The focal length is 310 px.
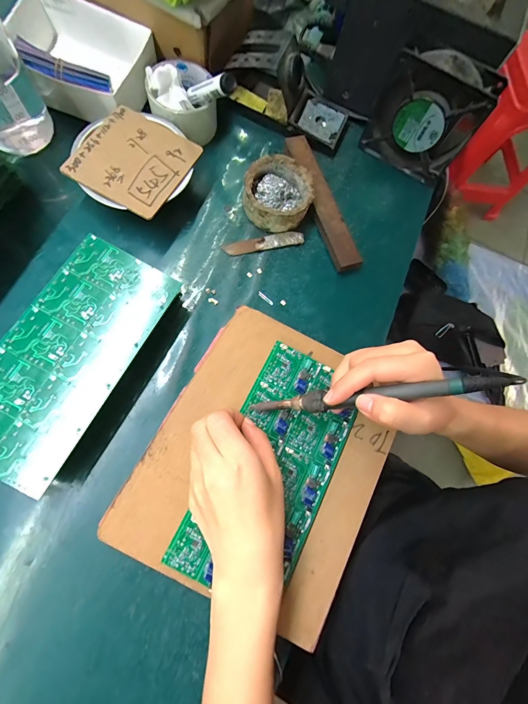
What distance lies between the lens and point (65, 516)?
0.286 m

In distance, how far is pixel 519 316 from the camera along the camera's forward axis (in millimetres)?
863

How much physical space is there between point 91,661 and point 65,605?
5.1 centimetres

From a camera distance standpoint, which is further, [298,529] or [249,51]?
[249,51]

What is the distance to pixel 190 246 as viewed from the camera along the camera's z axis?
377mm

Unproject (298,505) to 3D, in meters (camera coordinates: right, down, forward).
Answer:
(0.032, 0.143, 0.288)

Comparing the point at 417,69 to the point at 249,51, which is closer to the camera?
the point at 417,69

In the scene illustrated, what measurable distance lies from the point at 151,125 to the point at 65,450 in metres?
0.365

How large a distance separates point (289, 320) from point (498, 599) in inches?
11.44

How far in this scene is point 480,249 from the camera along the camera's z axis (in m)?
0.857

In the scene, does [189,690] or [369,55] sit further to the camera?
[369,55]

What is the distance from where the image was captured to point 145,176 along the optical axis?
342 millimetres

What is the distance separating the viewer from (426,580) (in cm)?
27.8

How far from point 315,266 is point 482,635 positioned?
0.357 metres

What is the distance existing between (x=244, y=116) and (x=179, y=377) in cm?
37.1

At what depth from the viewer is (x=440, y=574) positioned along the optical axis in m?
0.269

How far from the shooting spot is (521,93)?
1.240 meters

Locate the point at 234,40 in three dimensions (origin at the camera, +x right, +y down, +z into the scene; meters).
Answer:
(-0.046, -0.488, 0.485)

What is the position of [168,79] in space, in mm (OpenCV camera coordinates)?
(-112, -321, 365)

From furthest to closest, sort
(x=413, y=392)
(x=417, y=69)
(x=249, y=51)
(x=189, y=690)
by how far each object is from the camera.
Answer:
1. (x=249, y=51)
2. (x=417, y=69)
3. (x=189, y=690)
4. (x=413, y=392)

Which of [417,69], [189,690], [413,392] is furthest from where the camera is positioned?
[417,69]

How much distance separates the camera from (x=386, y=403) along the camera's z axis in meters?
0.226

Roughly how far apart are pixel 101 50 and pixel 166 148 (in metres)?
0.201
